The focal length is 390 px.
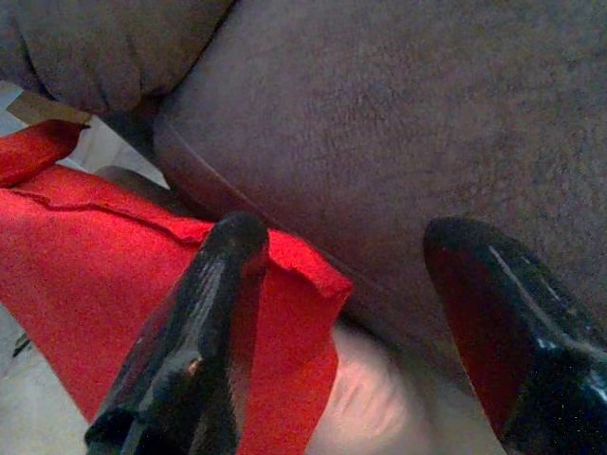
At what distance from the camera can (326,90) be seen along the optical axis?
0.212m

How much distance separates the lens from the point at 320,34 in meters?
0.228

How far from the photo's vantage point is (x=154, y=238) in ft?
0.455

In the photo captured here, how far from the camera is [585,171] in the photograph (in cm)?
14.6

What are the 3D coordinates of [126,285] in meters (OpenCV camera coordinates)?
(-0.066, 0.023, 0.143)

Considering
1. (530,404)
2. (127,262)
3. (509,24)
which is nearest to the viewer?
(530,404)

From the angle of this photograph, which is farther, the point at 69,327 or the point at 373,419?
the point at 373,419

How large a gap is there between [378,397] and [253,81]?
0.717 feet

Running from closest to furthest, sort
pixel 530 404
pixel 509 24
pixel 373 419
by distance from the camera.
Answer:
pixel 530 404
pixel 509 24
pixel 373 419

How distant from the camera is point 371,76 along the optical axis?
0.201 metres

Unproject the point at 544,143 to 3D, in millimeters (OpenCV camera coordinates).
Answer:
(98, -32, 154)

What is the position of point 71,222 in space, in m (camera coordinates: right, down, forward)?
(-0.091, 0.000, 0.149)

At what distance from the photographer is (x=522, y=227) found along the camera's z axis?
0.492 ft

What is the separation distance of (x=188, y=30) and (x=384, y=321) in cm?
22.3

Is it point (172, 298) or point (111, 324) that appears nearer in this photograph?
point (172, 298)

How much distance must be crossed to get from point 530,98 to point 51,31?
0.251 metres

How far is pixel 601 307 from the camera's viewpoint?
5.38 inches

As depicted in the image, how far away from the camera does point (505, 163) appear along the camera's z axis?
0.519ft

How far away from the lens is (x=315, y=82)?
0.218 m

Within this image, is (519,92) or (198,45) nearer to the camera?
(519,92)

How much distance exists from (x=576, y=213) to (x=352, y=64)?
13.0 centimetres

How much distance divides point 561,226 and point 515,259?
0.094 metres

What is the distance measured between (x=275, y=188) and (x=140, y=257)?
4.13 inches
